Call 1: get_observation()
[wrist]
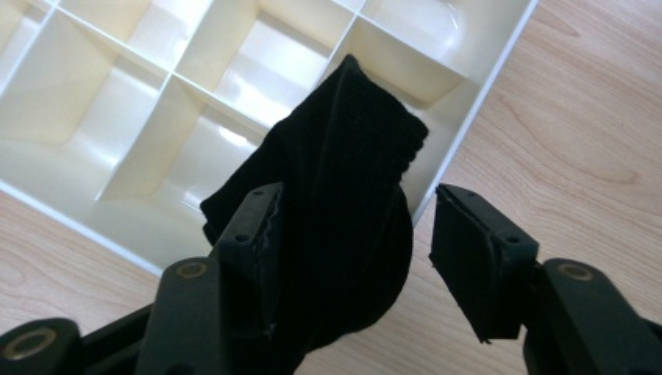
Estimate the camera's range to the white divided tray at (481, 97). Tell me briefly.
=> About 12.3 cm from the camera.
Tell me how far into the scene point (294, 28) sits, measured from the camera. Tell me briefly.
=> Its depth is about 19.7 cm.
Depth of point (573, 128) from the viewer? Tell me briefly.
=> Point (573, 128) sits about 20.3 cm away.
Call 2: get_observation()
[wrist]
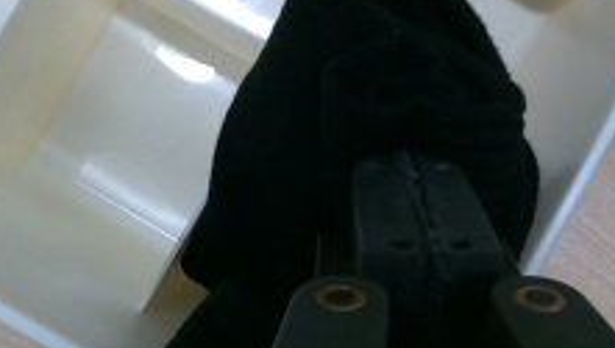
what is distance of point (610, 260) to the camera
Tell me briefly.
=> It's about 17.9 cm away.
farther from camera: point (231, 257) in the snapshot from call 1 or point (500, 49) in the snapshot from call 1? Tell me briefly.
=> Point (500, 49) in the snapshot from call 1, I'd say.
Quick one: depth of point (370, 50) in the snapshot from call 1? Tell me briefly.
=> It's about 17.5 cm away.
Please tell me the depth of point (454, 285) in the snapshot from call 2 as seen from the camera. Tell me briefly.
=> The camera is 7.6 cm from point (454, 285) in the snapshot from call 2.
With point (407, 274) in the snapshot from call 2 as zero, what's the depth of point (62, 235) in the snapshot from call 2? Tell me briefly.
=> The gap is 8.7 cm.
